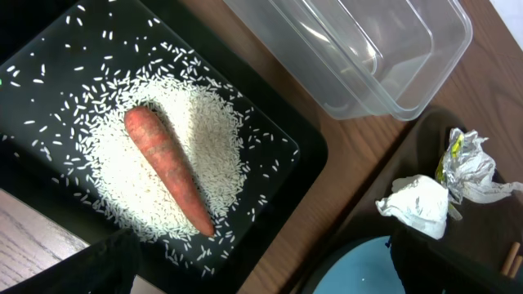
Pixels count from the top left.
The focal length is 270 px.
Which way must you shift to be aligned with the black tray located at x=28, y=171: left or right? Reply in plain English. The side of the gripper that the black tray located at x=28, y=171 is on is the left.
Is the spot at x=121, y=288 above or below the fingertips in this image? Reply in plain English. In the image, the spot at x=121, y=288 is below the fingertips.
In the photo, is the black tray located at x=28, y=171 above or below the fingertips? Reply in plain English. In the photo, the black tray located at x=28, y=171 is above the fingertips.
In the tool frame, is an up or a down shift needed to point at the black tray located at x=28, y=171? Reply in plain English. In the tool frame, the vertical direction toward the black tray located at x=28, y=171 is down.
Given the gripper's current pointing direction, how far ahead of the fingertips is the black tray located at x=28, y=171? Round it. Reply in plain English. The along-axis distance from the fingertips to the black tray located at x=28, y=171 works out to 11 centimetres.
